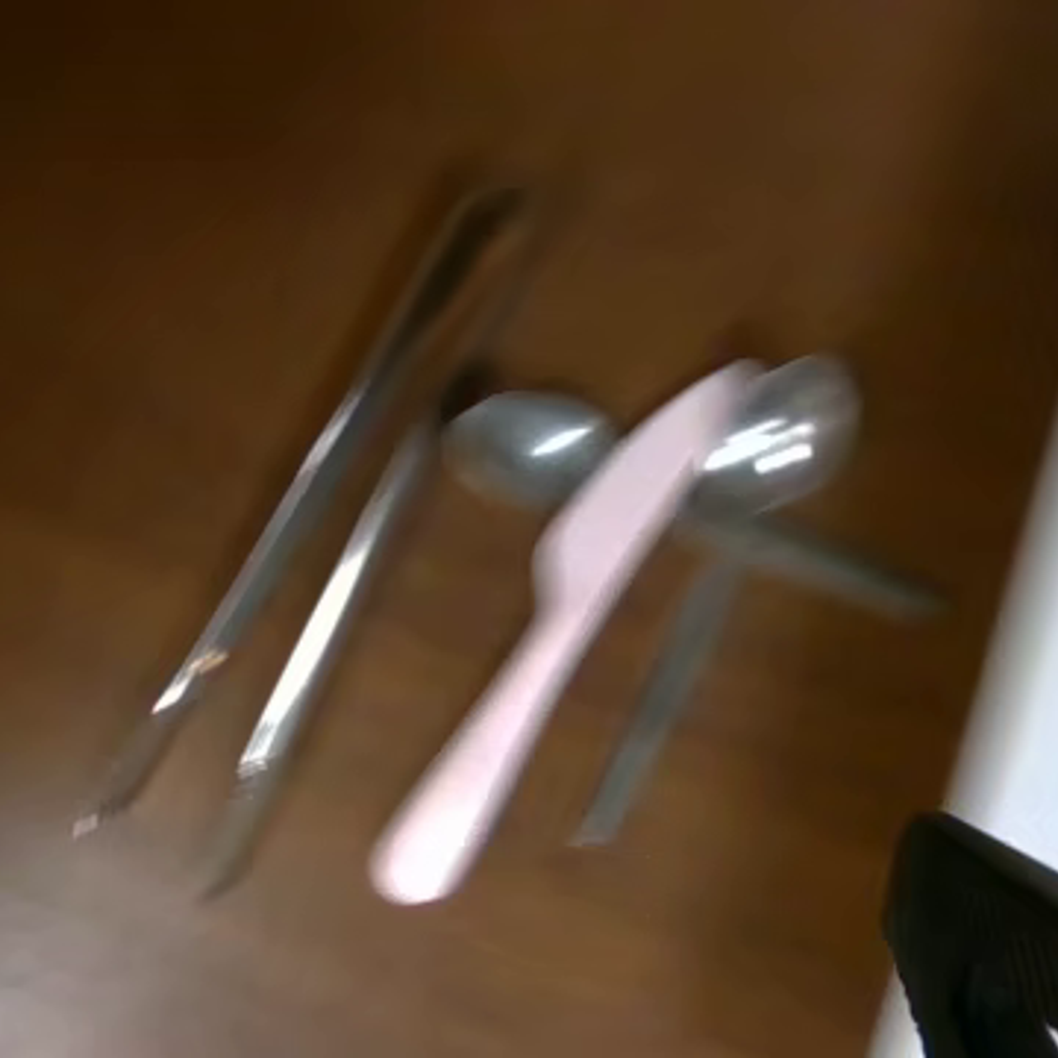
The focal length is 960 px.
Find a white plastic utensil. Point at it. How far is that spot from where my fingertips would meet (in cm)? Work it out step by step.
Where the fingertips would meet: pixel (435, 869), depth ≈ 9.5 cm
White plastic utensil: pixel (606, 527), depth ≈ 26.4 cm
Forward = object depth - fingertip depth = 26.4 - 9.5 = 16.9 cm
Right of the fingertips ≈ 4.6 cm
Down from the fingertips ≈ -3.5 cm
Distance = √(forward² + right² + down²) = √(16.9² + 4.6² + (-3.5)²) = 17.9 cm
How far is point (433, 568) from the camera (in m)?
0.28
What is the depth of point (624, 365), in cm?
26.7
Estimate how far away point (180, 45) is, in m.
0.31
